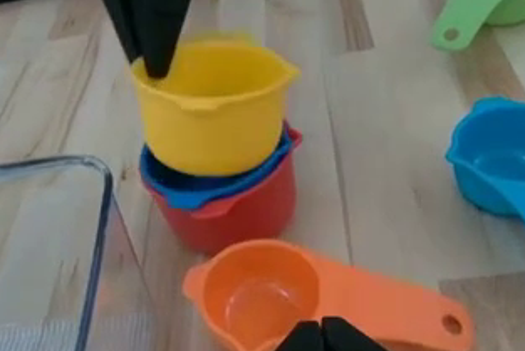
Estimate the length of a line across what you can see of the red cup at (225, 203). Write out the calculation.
Real size: about 7.4 cm
Edges: (169, 225), (294, 177)
Apparent size = sqrt((294 - 169)^2 + (225 - 177)^2) = 134 px
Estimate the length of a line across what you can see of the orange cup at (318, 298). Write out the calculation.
Real size: about 11.8 cm
Edges: (194, 302), (443, 295)
Apparent size = sqrt((443 - 194)^2 + (302 - 295)^2) = 249 px
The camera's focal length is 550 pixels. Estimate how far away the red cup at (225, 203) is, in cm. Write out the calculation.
Depth = focal length * real size / apparent size = 550 * 7.4 / 134 = 30.4 cm
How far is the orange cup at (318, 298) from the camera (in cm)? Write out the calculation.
Depth = focal length * real size / apparent size = 550 * 11.8 / 249 = 26.1 cm
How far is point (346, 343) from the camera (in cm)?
9.1
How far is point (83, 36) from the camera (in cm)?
51.3
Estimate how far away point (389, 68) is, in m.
0.401
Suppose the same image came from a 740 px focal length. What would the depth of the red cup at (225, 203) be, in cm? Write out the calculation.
Depth = focal length * real size / apparent size = 740 * 7.4 / 134 = 40.9 cm
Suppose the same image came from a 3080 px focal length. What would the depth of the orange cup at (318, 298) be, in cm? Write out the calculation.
Depth = focal length * real size / apparent size = 3080 * 11.8 / 249 = 146.0 cm
